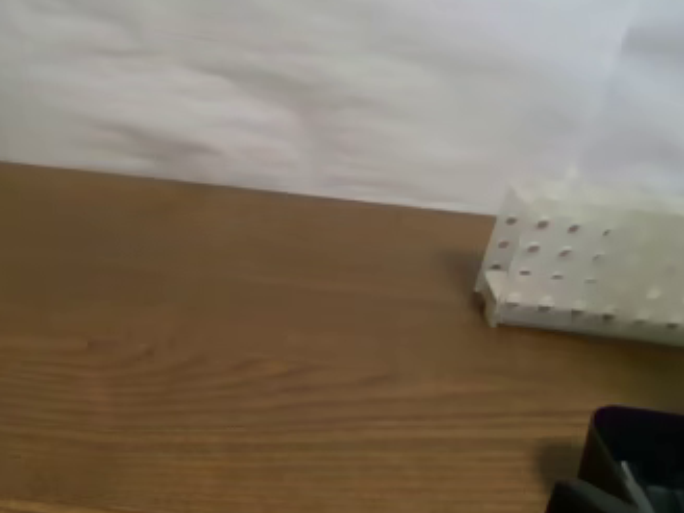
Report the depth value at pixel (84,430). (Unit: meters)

0.331

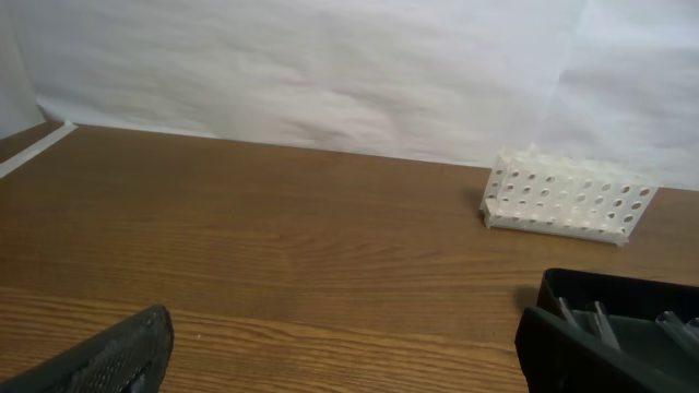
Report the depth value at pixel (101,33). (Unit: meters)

0.567

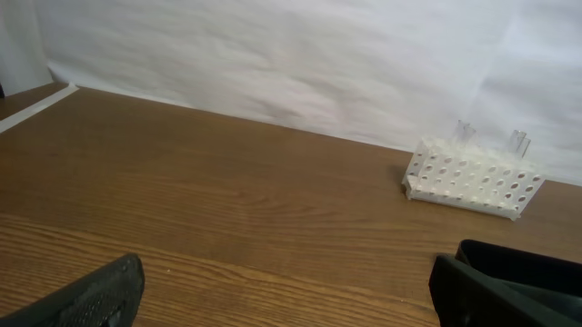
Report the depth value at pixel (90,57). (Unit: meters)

0.622

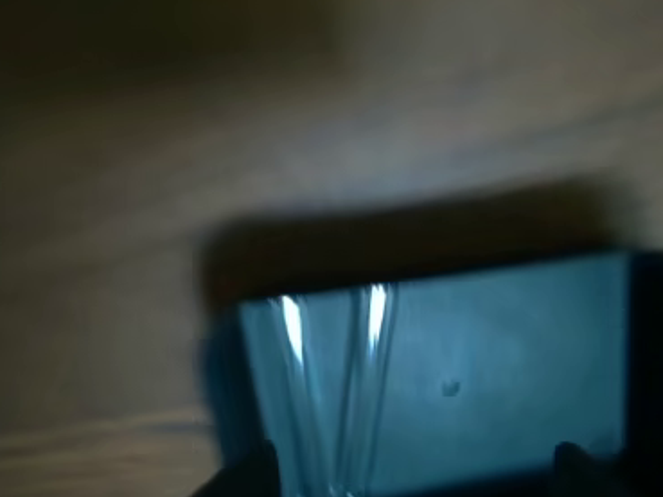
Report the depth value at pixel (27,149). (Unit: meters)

0.226

